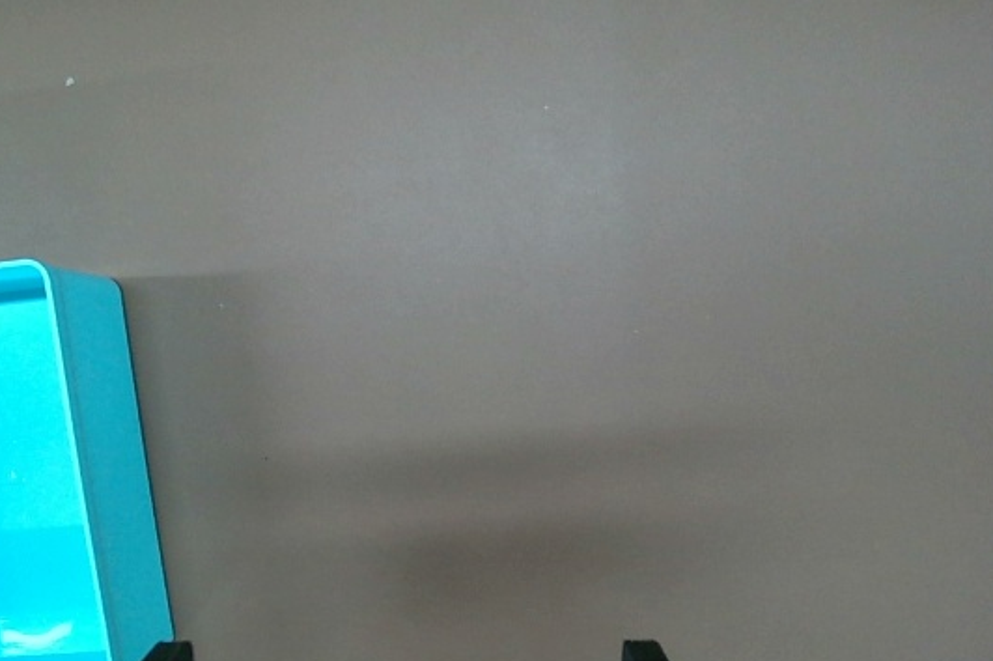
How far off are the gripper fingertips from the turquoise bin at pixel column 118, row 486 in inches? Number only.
16.3

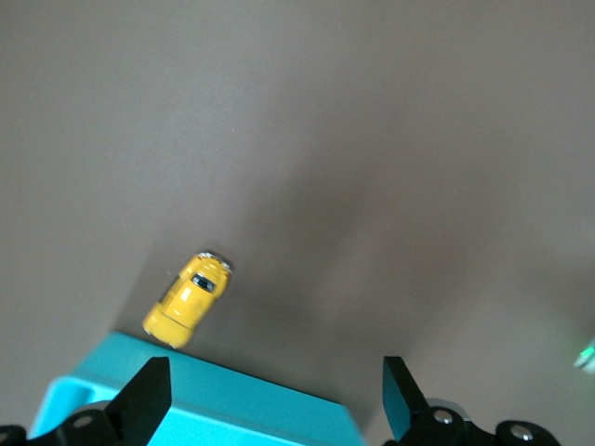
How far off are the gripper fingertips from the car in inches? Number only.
8.9

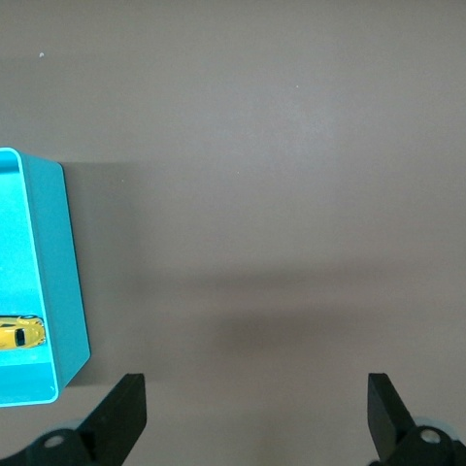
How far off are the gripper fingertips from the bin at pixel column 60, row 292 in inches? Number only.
17.1

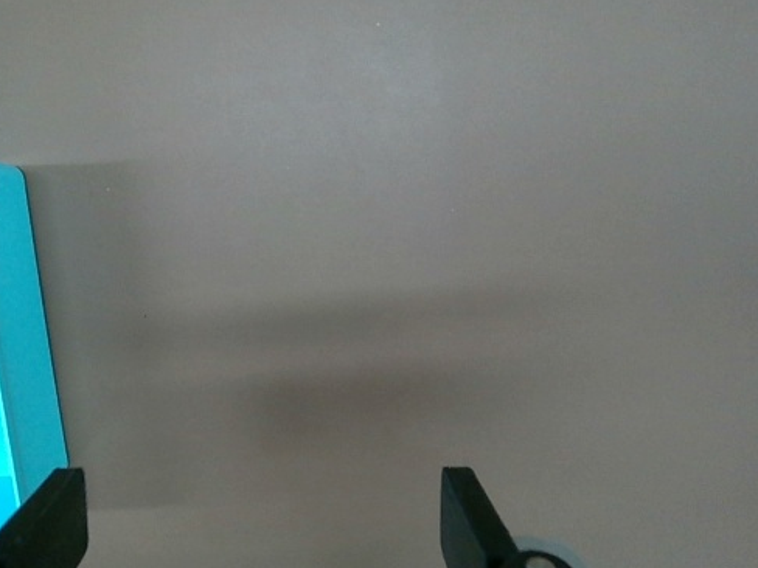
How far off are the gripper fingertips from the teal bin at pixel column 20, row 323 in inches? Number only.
16.5

